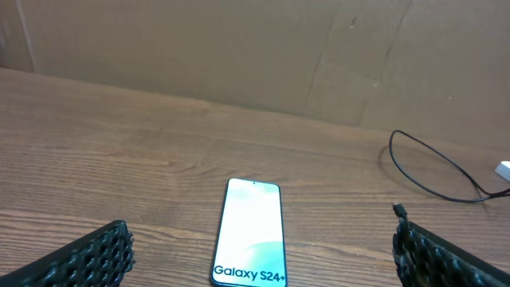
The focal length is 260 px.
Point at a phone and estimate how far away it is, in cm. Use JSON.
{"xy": [249, 262], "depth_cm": 26.1}
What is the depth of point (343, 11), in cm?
52.4
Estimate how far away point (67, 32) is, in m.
0.549
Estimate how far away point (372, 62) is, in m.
0.575
